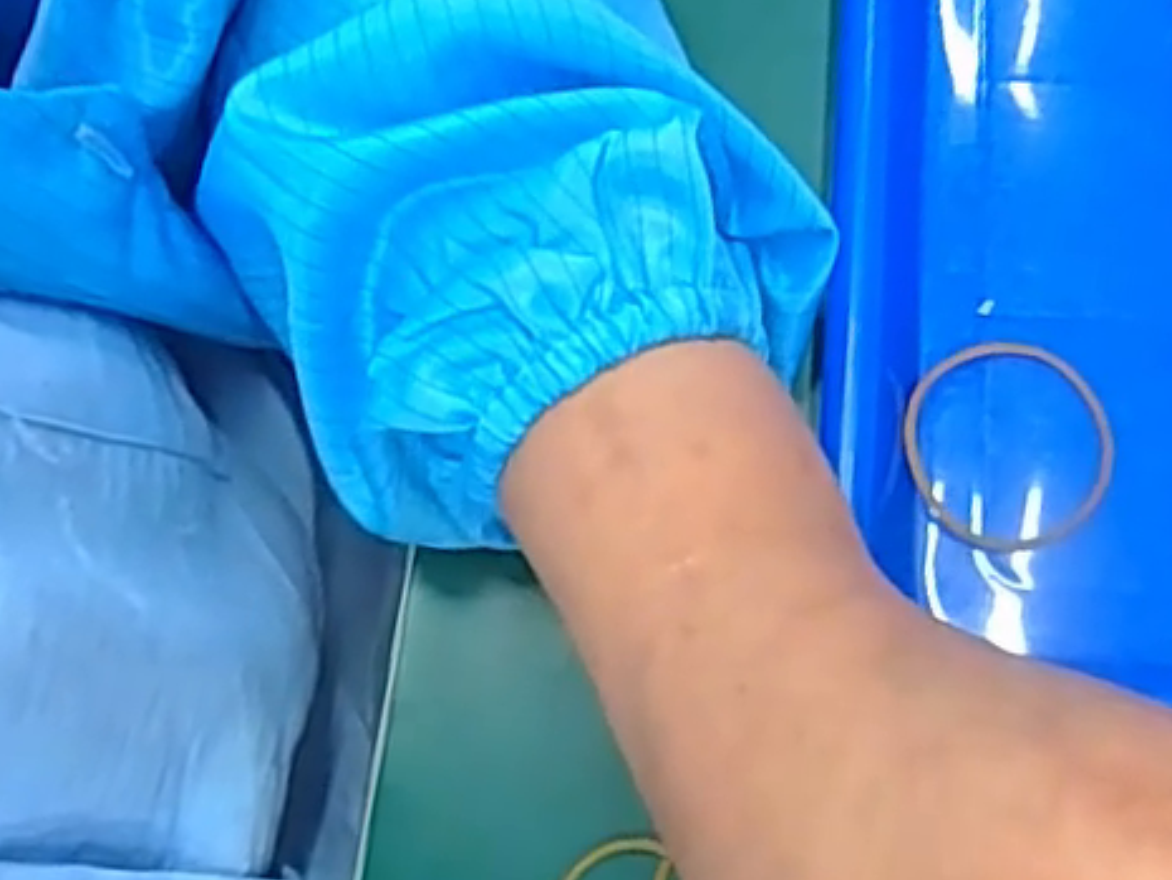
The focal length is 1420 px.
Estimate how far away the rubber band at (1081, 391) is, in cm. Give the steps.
Edges: (900, 449), (1116, 449)
Real size ≈ 4.7 cm
Size in pixels = 1116 − 900 = 216 px
Distance from the camera = focal length × real size ÷ size in pixels = 1420 × 4.7 ÷ 216 = 30.9 cm
